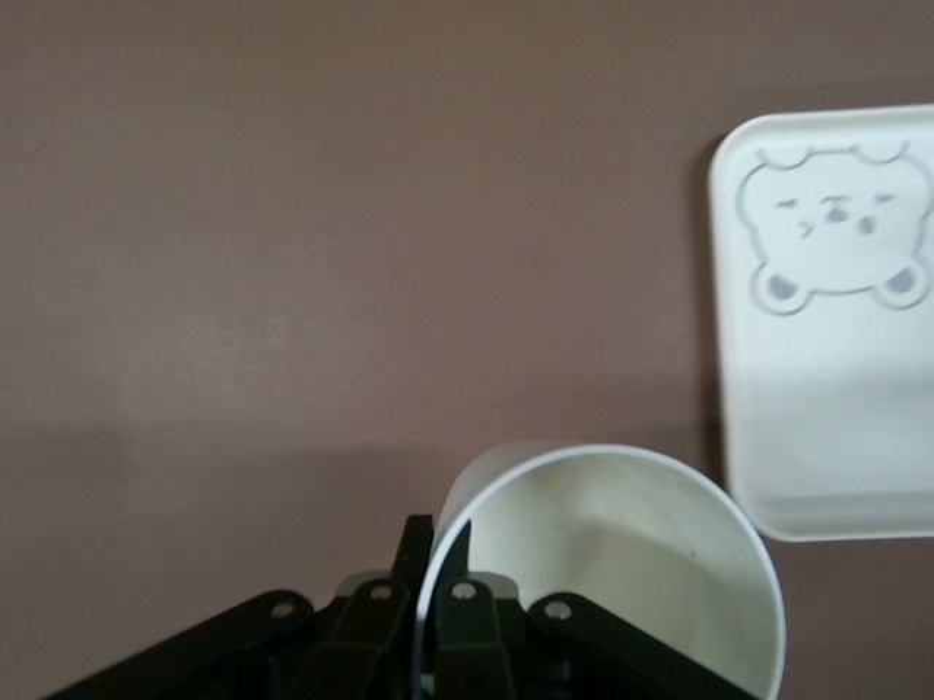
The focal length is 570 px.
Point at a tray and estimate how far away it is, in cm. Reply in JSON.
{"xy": [822, 196], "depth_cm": 30.0}
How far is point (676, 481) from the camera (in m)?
0.146
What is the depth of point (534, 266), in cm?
31.0
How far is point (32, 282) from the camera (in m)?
0.323
